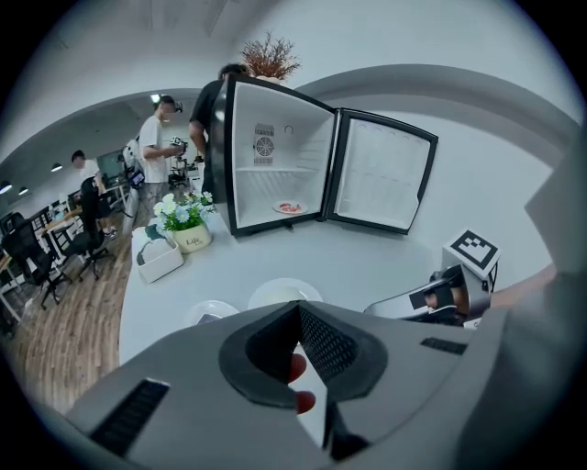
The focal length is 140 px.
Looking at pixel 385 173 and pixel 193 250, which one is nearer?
pixel 193 250

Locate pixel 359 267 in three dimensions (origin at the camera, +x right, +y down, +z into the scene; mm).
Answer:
(194, 103, 390)

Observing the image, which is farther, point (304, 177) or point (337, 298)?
point (304, 177)

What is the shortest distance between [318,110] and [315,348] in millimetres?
629

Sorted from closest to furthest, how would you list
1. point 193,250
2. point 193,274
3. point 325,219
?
point 193,274
point 193,250
point 325,219

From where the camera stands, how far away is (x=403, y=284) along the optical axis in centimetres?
33.1

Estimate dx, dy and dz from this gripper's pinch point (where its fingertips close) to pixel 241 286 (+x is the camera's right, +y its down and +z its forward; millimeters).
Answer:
(-134, 72, 193)

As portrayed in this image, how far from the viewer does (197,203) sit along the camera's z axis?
36.3 centimetres

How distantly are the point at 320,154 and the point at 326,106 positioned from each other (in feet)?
0.646

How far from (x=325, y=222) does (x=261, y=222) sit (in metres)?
0.315

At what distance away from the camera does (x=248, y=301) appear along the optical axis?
0.271 meters

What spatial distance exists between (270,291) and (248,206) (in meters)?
0.406

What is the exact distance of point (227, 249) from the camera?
418mm

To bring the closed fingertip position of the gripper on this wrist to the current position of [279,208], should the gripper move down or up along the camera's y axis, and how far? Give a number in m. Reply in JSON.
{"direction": "up", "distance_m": 0.155}

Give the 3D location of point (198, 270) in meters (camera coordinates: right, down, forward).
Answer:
(-0.263, 0.100, 0.327)

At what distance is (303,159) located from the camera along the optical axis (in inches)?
24.61

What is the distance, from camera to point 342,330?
0.063 meters

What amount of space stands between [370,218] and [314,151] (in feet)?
1.245

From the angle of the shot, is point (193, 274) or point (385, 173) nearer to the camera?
point (193, 274)

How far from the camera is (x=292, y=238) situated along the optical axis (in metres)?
0.509

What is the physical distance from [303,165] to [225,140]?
1.370 feet

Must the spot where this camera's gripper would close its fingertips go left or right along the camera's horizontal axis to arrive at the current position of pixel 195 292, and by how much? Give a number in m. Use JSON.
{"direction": "left", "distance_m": 0.239}

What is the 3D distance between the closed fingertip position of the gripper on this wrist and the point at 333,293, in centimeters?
23.1

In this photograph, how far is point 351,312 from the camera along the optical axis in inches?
3.32

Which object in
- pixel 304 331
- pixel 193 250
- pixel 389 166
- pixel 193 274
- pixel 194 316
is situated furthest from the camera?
pixel 389 166

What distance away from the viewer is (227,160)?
320mm

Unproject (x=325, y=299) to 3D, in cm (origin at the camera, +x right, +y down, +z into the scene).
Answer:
(6.8, 14.9, 29.1)
